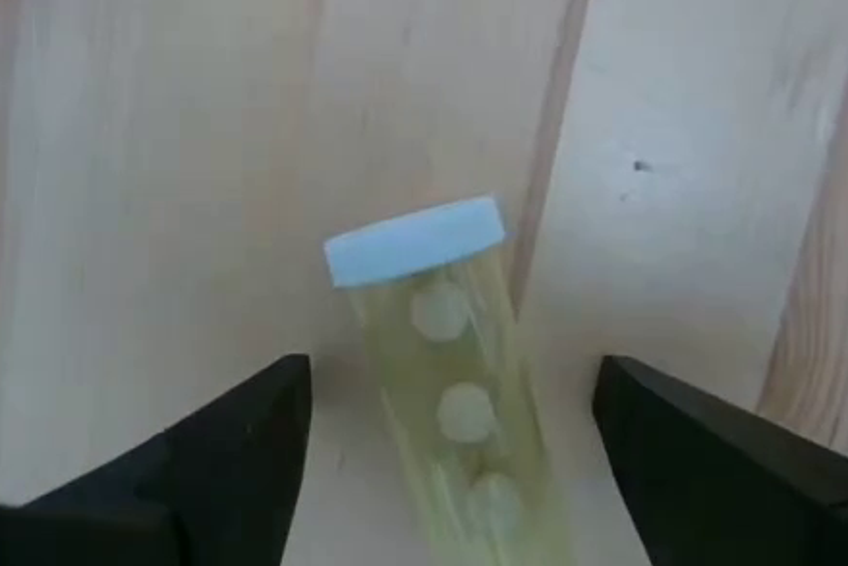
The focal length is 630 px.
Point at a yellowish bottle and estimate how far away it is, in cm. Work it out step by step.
Position in the image: (416, 263)
Endpoints: (393, 435), (534, 401)
Span in the image = √((534 - 393)² + (435 - 401)²) = 145 px
Actual span ≈ 2.4 cm
Distance = focal length · actual span / span in the image = 630 · 2.4 / 145 = 10.4 cm
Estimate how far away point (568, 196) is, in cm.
9.9
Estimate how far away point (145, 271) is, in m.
0.11
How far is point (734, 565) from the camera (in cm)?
7.1
